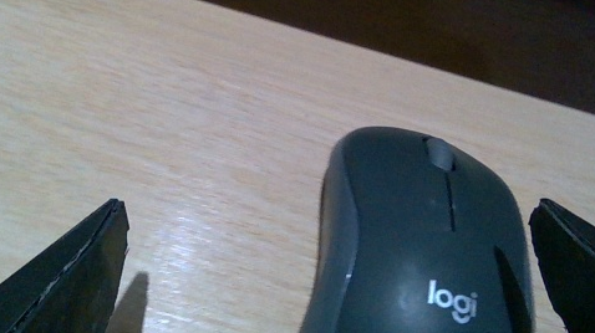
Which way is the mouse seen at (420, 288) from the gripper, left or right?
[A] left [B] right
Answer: [B]
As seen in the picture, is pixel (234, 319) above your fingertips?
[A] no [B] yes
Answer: [A]
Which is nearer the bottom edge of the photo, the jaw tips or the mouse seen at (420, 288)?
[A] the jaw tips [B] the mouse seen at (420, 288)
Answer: [B]
